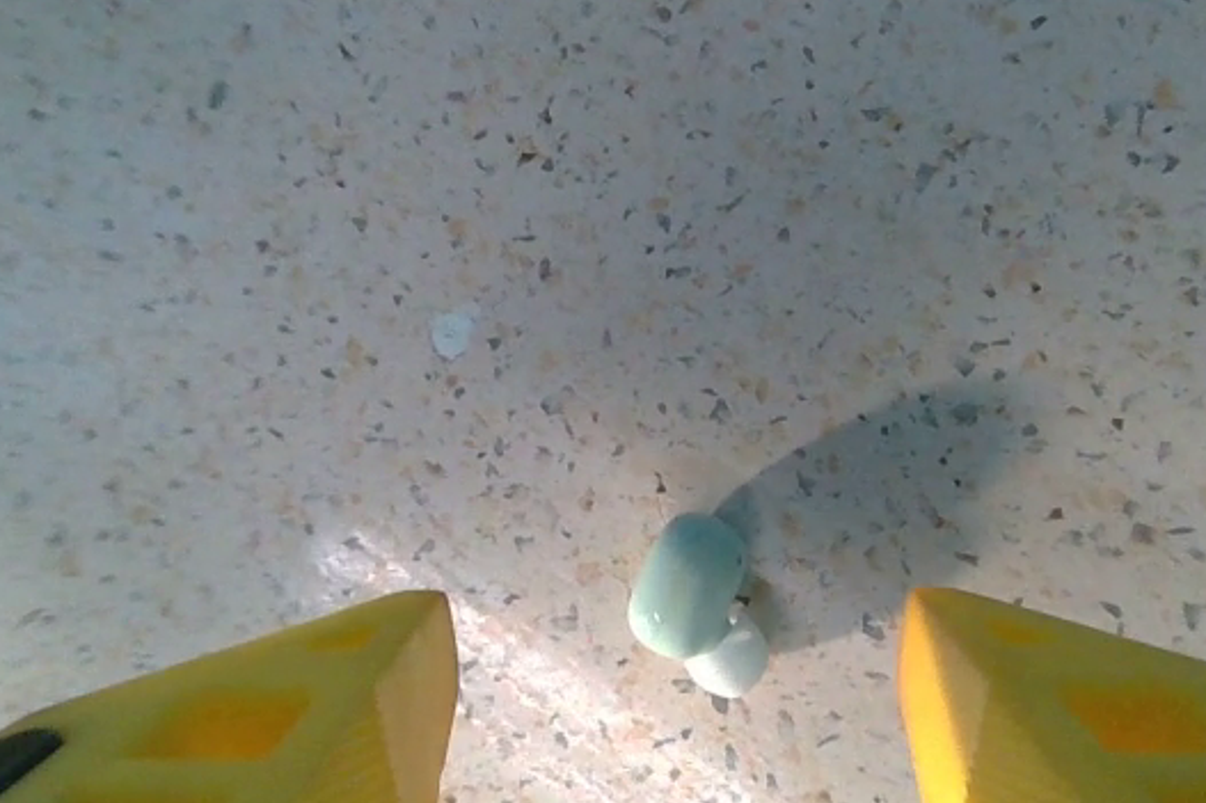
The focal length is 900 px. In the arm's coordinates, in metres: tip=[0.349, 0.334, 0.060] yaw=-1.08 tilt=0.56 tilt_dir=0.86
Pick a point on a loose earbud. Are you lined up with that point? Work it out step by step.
Loose earbud: at (694, 598)
Where the gripper would land: (735, 553)
Error right in the image ≈ -0.006 m
Error up in the image ≈ -0.007 m
Image right, in the arm's axes = (cos(yaw), sin(yaw)) = (cos(-1.08), sin(-1.08)) = (0.471, -0.882)
Image up, in the arm's axes = (-sin(yaw), cos(yaw)) = (0.882, 0.471)
Move = error right × image right + error up × image up = -0.006 × (0.471, -0.882) + (-0.007) × (0.882, 0.471) = (-0.009, 0.002) m
New position = tip + move = (0.349, 0.334) + (-0.009, 0.002) = (0.340, 0.336) m
Length of the move = √((-0.009)² + 0.002²) = 0.009 m
Lined up (within 0.02 m)? 0.009 < 0.02, so yes
